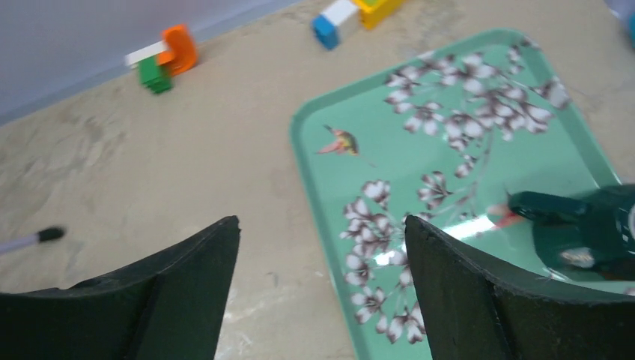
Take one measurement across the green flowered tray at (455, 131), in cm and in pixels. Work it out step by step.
Real size ≈ 30.7 cm
Opposite edges: (322, 241), (598, 147)
Size in pixels = √((598 - 322)² + (241 - 147)²) = 292 px
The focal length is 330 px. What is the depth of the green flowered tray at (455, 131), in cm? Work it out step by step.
Depth = focal length × real size / size in pixels = 330 × 30.7 / 292 = 34.7 cm
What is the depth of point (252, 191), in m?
0.42
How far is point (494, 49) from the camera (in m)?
0.39
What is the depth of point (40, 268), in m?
0.46
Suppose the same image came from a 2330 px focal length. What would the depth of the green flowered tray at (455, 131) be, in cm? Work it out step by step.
Depth = focal length × real size / size in pixels = 2330 × 30.7 / 292 = 245.0 cm
